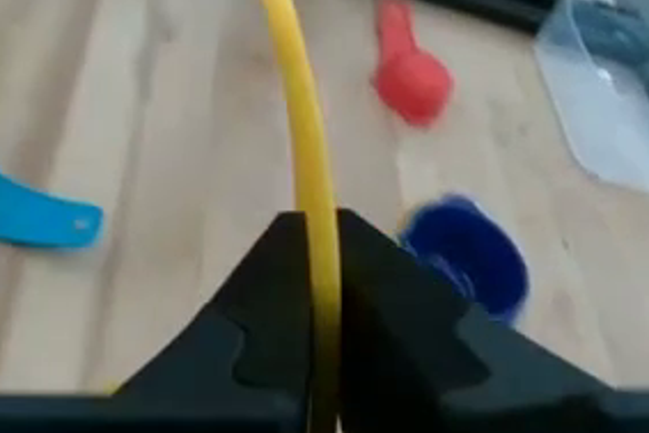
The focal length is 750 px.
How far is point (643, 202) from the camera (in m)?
0.592
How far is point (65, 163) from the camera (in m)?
0.437
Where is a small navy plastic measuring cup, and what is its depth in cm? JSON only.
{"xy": [457, 243], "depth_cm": 43.1}
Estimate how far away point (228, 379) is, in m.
0.061
